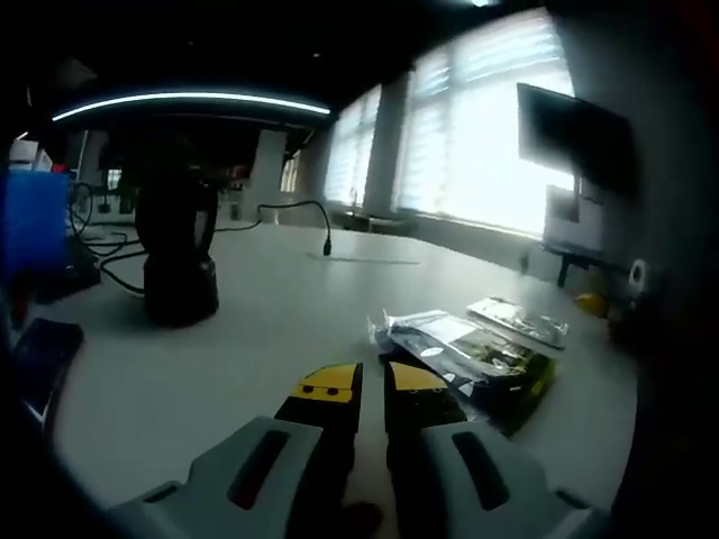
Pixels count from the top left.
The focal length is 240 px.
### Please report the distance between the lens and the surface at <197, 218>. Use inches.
~6 inches

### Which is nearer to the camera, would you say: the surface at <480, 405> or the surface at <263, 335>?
the surface at <480, 405>

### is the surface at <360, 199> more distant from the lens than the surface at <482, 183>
yes

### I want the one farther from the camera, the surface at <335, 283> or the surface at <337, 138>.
the surface at <337, 138>

